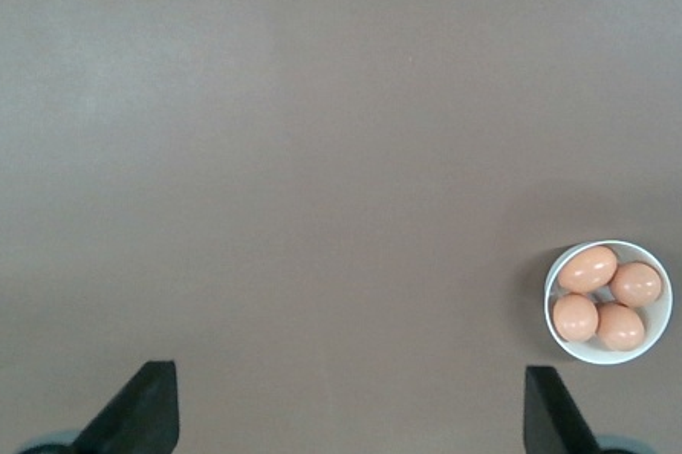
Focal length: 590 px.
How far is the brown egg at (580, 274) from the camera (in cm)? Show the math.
Actual size ≈ 5.5 cm
Edges: (561, 285), (613, 256)
Apparent size = √((613 − 561)² + (285 − 256)²) = 60 px
Depth = focal length × actual size / apparent size = 590 × 5.5 / 60 = 54.1 cm
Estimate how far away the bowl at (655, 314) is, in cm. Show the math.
Actual size ≈ 11.5 cm
Edges: (545, 302), (672, 302)
Apparent size = 672 − 545 = 127 px
Depth = focal length × actual size / apparent size = 590 × 11.5 / 127 = 53.4 cm
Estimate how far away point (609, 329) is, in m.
0.533
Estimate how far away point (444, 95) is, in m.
0.565
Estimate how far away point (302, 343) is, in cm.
59.2
